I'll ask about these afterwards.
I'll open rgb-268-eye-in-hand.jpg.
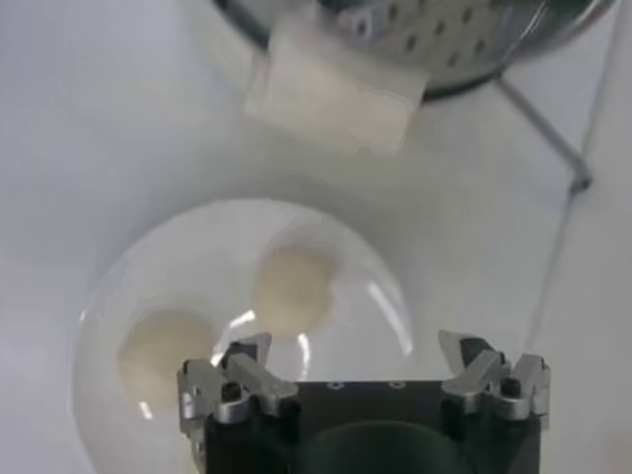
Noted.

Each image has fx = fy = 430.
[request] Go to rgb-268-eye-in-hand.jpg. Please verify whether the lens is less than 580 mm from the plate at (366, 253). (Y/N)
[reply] Y.
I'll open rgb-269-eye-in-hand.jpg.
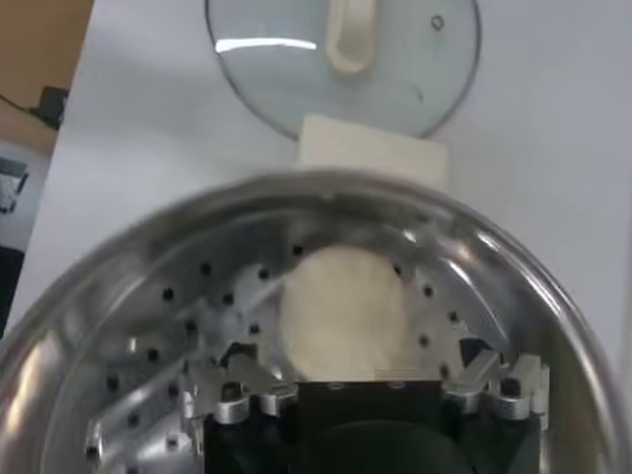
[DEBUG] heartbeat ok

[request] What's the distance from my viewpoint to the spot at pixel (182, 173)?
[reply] 393 mm.
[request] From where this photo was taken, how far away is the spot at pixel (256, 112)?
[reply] 406 mm.
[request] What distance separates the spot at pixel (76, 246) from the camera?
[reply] 378 mm.
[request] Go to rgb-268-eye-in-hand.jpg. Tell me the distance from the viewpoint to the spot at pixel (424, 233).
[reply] 432 mm.
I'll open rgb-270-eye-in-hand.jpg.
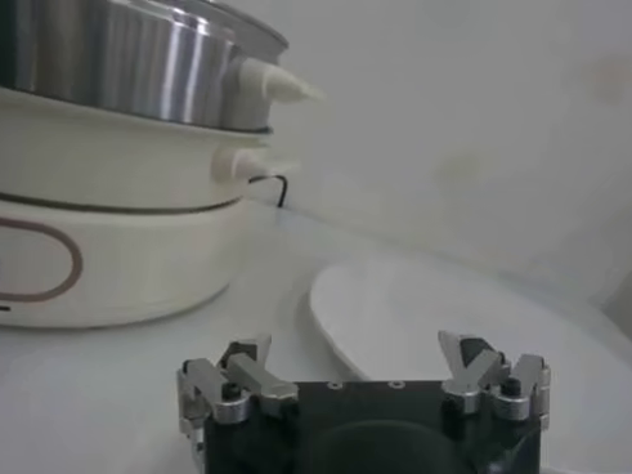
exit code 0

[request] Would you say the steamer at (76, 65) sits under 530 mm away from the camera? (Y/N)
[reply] Y.
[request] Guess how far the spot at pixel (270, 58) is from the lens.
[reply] 323 mm.
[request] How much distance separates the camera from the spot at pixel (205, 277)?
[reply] 332 mm.
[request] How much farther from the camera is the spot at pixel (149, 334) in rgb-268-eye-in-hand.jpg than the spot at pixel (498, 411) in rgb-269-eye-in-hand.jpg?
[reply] 238 mm.
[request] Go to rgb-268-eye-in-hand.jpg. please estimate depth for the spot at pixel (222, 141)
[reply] 387 mm.
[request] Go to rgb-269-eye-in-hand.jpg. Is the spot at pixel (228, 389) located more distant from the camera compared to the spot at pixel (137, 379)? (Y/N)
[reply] N.
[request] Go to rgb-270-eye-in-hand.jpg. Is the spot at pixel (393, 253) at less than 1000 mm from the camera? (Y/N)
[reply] Y.
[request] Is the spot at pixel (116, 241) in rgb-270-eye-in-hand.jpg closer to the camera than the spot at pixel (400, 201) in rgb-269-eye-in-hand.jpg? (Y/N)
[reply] N.
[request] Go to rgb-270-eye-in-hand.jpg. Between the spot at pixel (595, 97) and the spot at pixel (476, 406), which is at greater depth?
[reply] The spot at pixel (595, 97).
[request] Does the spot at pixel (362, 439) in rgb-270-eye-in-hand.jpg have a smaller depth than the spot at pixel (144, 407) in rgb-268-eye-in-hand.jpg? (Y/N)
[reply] Y.
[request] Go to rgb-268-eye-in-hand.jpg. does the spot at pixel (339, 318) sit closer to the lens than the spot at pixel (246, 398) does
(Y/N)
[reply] N.
